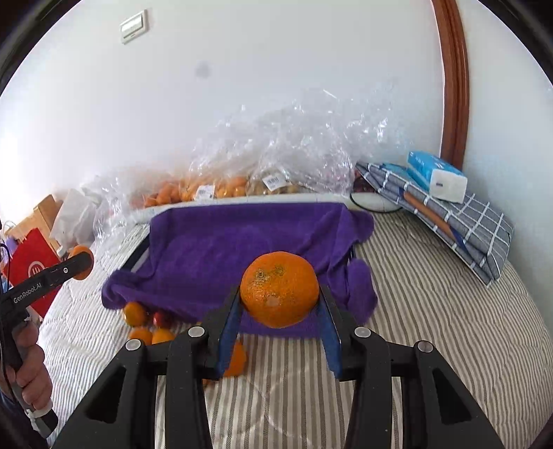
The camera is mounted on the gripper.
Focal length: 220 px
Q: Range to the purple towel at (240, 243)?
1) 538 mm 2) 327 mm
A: 2) 327 mm
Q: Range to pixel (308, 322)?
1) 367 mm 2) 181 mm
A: 2) 181 mm
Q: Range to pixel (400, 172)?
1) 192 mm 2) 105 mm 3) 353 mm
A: 3) 353 mm
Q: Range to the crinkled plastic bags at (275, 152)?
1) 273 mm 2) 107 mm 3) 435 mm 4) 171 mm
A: 3) 435 mm
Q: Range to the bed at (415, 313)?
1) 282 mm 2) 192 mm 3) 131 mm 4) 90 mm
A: 2) 192 mm
